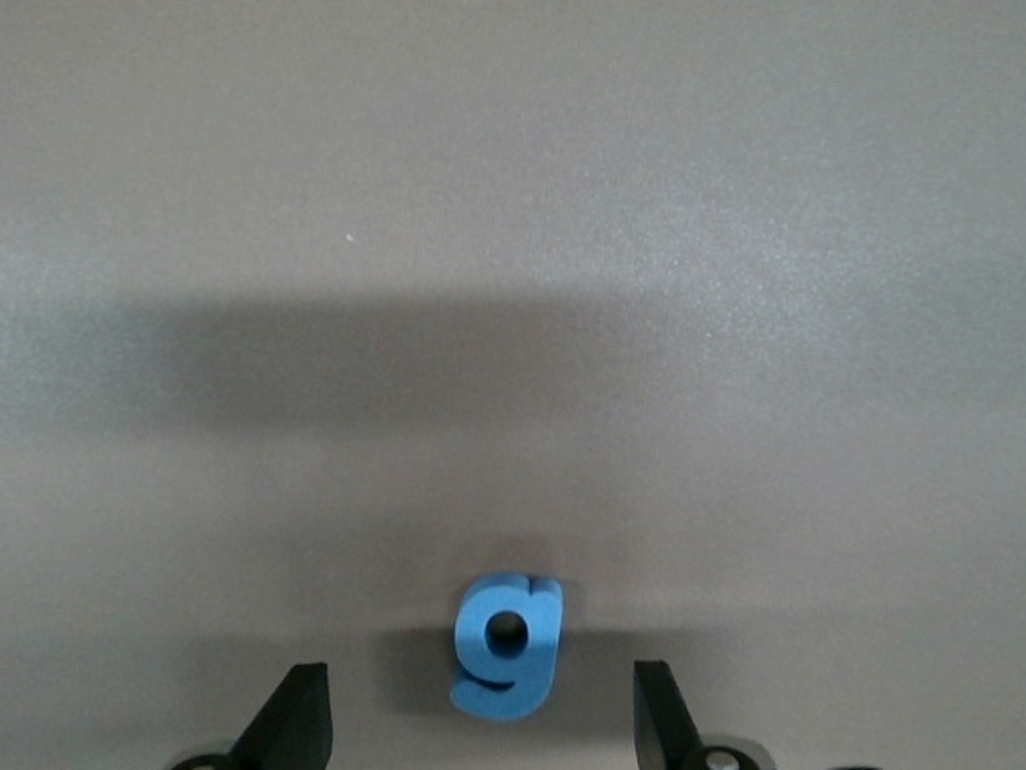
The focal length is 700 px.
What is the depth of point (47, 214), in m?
0.15
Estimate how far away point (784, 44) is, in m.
0.14
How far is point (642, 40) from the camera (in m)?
0.14
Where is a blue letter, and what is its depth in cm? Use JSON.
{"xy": [508, 628], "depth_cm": 16.5}
